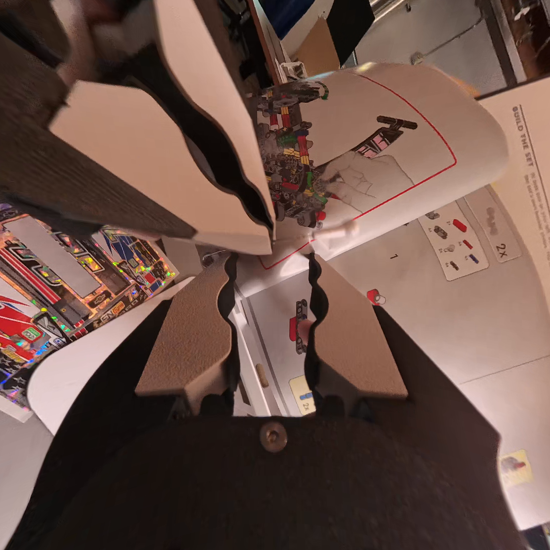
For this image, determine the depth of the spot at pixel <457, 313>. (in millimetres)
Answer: 154 mm
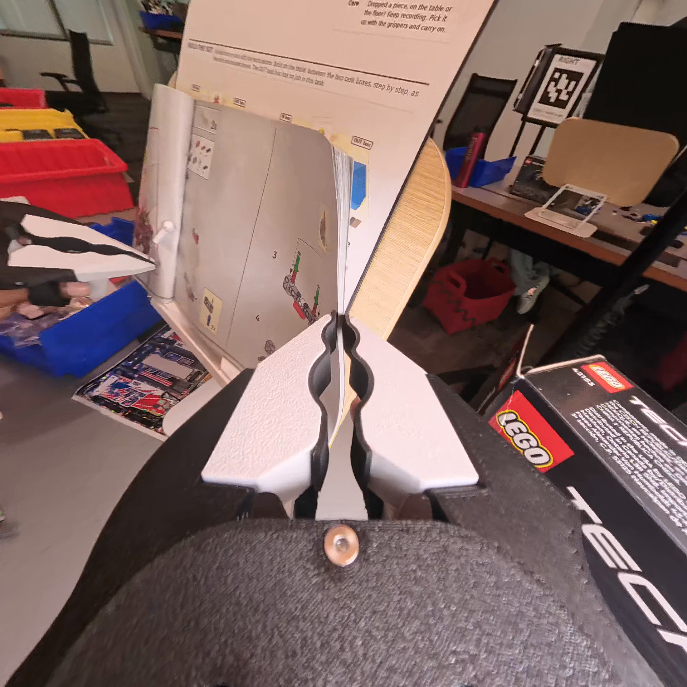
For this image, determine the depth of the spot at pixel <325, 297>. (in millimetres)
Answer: 175 mm
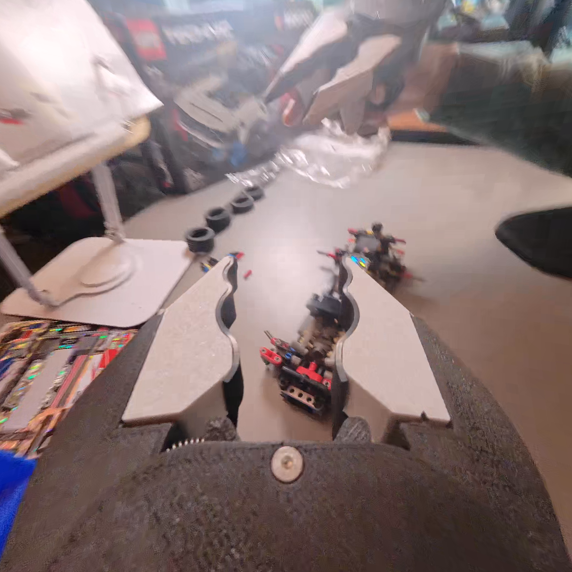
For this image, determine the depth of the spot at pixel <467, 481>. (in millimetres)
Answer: 51 mm
